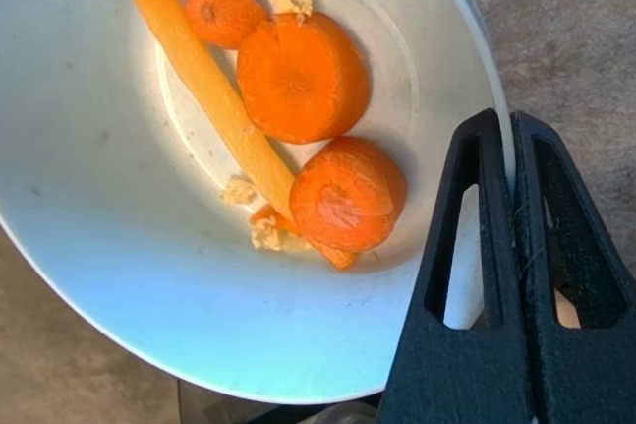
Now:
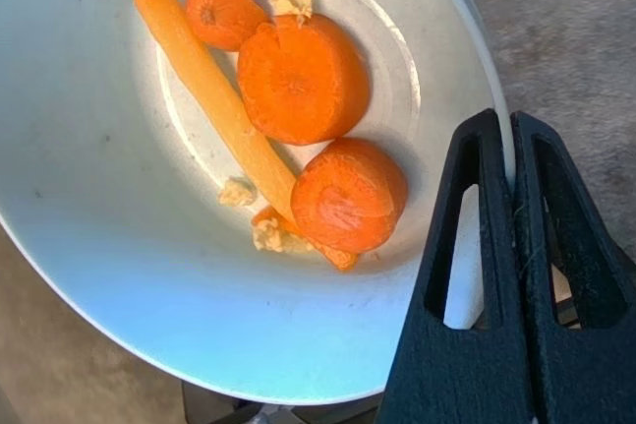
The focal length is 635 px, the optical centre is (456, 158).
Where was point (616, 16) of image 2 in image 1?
out of view
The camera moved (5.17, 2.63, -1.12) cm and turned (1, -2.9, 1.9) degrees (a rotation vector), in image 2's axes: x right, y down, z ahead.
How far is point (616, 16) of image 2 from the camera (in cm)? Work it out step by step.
Match in image 1: out of view, so can't triangulate
Depth by eye ≈ 69.4 cm
